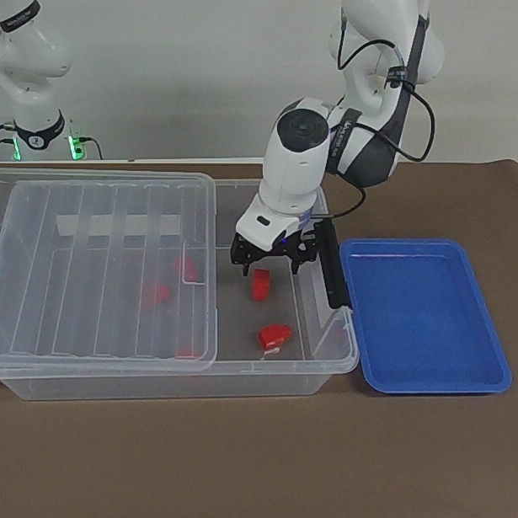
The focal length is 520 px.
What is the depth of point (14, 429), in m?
0.87
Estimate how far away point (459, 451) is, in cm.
85.9
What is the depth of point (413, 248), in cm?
107.9
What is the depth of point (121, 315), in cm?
79.7
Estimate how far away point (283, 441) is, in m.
0.87
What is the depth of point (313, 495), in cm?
81.9
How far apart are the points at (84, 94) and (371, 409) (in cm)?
143.4
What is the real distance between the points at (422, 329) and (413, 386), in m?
0.14
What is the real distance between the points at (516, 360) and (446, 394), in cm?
16.9
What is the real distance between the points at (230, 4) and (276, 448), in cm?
130.0
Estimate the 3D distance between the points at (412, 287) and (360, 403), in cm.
28.2
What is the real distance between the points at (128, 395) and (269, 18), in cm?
126.3
